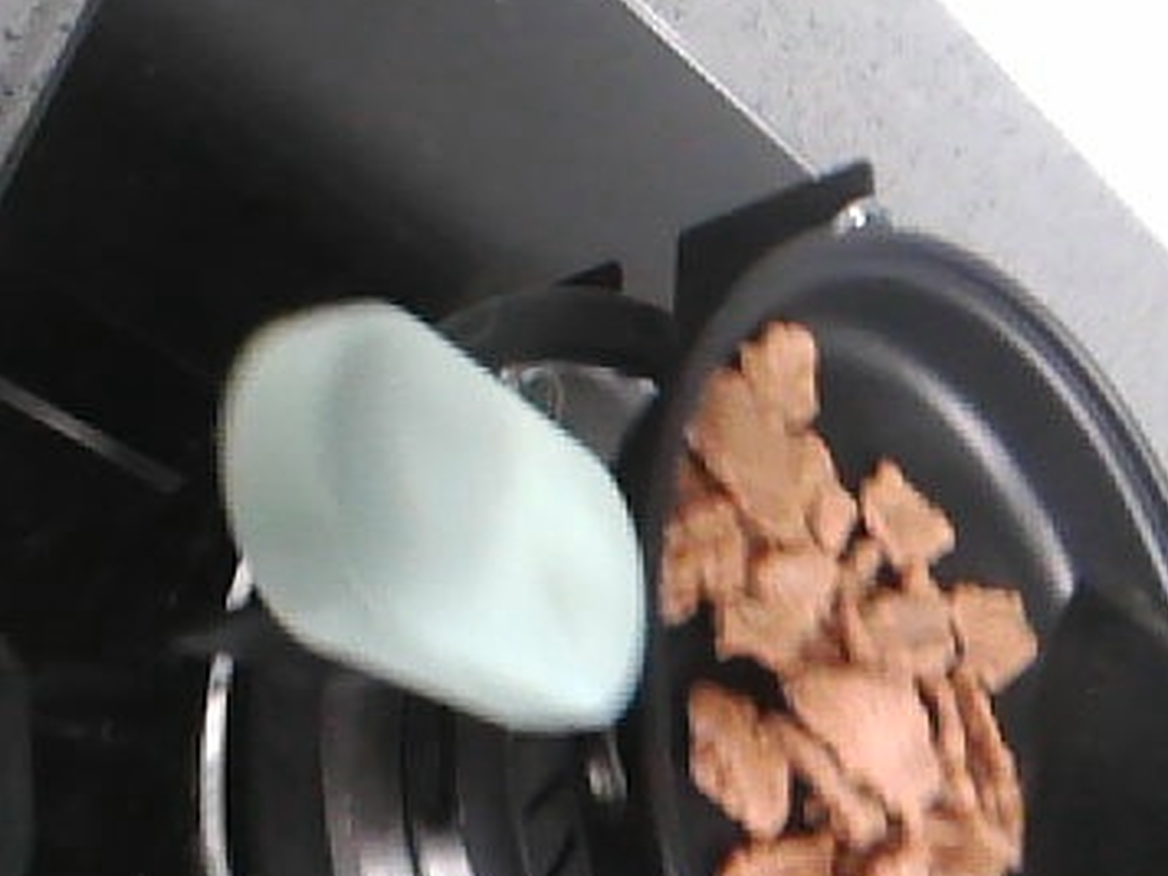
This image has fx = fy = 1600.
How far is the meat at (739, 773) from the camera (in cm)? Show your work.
Real size ≈ 1.9 cm
Edge pixels: (739, 693), (739, 825)
Size in pixels = 825 − 693 = 132 px
Distance from the camera = focal length × real size / size in pixels = 1600 × 1.9 / 132 = 23.0 cm
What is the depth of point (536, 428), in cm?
17.4
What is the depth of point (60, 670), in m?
0.245
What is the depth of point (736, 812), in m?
0.236
